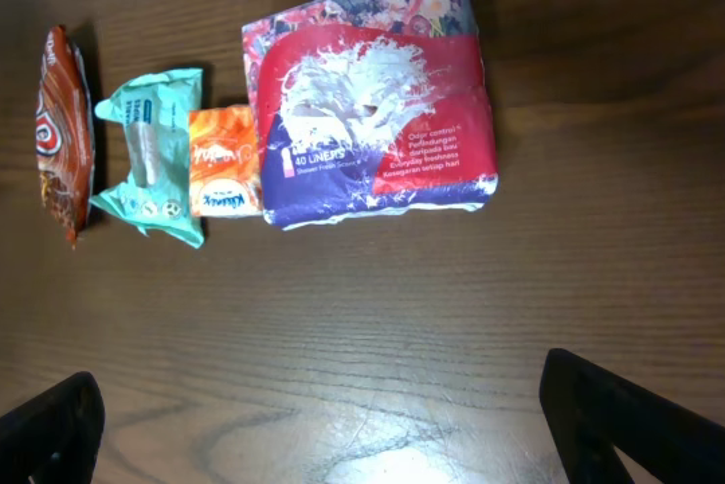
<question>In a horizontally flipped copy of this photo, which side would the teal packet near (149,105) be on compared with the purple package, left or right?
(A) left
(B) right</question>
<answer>(B)</answer>
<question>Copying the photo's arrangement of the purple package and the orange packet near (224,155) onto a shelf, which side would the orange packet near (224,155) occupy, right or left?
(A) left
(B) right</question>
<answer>(A)</answer>
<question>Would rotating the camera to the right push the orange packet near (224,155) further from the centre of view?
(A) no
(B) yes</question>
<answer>(B)</answer>
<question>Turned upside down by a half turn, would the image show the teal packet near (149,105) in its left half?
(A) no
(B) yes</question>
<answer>(A)</answer>
